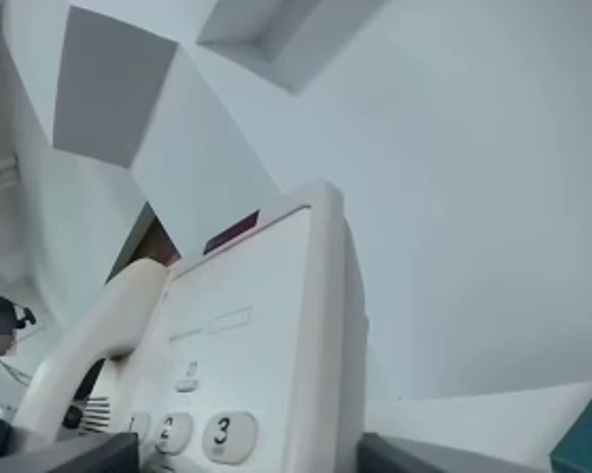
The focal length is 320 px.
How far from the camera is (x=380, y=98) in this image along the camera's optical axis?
0.539 metres

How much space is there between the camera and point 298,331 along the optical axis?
0.283 ft

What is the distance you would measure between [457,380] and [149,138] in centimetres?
83.3

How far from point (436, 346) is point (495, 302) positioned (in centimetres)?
15.7

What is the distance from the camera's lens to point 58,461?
48 millimetres

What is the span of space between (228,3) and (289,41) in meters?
0.149

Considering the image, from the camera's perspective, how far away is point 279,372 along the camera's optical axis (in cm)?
8.1

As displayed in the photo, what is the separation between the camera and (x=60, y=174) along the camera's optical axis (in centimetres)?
128.6

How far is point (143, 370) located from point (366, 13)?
23.46 inches

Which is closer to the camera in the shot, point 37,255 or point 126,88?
point 126,88

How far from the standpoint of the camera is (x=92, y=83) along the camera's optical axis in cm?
53.0

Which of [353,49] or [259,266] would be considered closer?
[259,266]

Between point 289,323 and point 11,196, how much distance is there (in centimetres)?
348.5

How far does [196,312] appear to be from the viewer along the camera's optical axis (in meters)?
0.111

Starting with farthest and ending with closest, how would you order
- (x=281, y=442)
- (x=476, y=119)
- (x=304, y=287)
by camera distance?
(x=476, y=119) > (x=304, y=287) > (x=281, y=442)

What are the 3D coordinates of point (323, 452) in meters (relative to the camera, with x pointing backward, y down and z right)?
(-0.066, 0.050, 0.008)

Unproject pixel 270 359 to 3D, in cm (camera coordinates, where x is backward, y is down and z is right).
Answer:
(-8.5, 3.4, -0.6)

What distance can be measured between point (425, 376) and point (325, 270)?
21.43 inches

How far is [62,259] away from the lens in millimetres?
1856

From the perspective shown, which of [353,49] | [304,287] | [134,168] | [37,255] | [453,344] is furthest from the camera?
[37,255]

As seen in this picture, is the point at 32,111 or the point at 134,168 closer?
the point at 134,168

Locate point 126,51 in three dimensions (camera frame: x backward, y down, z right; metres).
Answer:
(-0.492, -0.342, -0.288)

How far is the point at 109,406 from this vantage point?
105 mm
